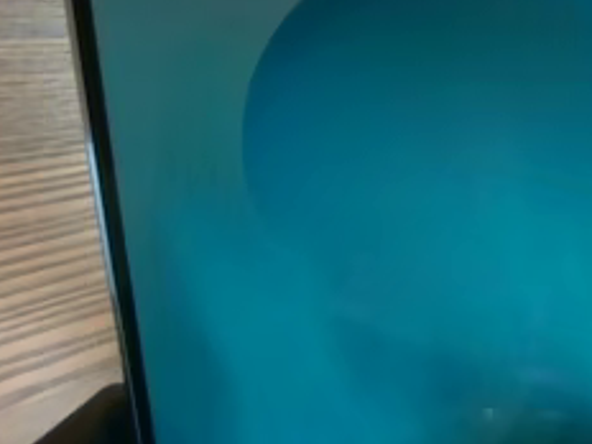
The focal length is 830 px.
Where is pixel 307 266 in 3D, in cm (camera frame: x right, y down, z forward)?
(0.1, 0.4, 7.9)

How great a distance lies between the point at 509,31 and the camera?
6.7 centimetres

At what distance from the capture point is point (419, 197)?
74 millimetres

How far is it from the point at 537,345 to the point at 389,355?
1.4 cm

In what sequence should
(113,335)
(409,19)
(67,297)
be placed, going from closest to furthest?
(409,19) → (67,297) → (113,335)

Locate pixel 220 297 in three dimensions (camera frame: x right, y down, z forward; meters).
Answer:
(-0.007, 0.007, 0.081)

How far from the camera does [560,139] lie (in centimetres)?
7.0

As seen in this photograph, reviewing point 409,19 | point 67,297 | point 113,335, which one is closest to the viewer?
point 409,19

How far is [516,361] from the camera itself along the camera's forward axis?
80mm

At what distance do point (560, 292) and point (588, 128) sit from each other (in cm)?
1.6

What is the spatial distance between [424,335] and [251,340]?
17 mm

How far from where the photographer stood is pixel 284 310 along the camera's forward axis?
0.081 metres

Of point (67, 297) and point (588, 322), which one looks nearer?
point (588, 322)

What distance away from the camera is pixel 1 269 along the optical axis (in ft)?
1.023

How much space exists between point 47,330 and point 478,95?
1.019ft

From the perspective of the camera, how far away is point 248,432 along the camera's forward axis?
0.087 metres

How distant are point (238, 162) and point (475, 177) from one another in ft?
0.069

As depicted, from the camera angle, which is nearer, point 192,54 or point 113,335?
point 192,54

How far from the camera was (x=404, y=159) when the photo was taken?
7.3 cm

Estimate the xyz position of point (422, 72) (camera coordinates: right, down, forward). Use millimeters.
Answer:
(11, -13, 70)

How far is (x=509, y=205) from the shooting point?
0.074 meters

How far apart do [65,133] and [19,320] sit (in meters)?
0.090
